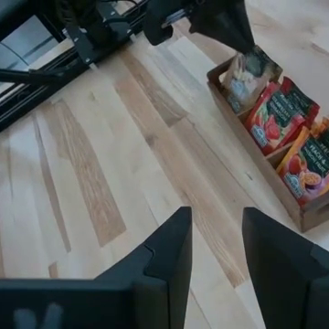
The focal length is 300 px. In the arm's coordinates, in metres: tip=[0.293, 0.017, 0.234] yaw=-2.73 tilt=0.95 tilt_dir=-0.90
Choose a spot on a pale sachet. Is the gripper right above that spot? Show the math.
Pale sachet: at (246, 73)
Going straight down, the gripper lands at: (280, 300)
Gap right in the image: about 0.002 m
Gap up in the image: about 0.271 m
Image right, in the arm's axes = (cos(yaw), sin(yaw)) = (cos(-2.73), sin(-2.73)) = (-0.916, -0.400)
Image up, in the arm's axes = (-sin(yaw), cos(yaw)) = (0.400, -0.916)
Move = gap right * image right + gap up * image up = 0.002 * (-0.916, -0.400) + 0.271 * (0.400, -0.916) = (0.107, -0.249) m
Goal = tip + move = (0.293, 0.017) + (0.107, -0.249) = (0.400, -0.232) m
Distance to move = sqrt(0.107^2 + (-0.249)^2) = 0.271 m
Lined up (within 0.02 m)? 0.271 >= 0.02, so no
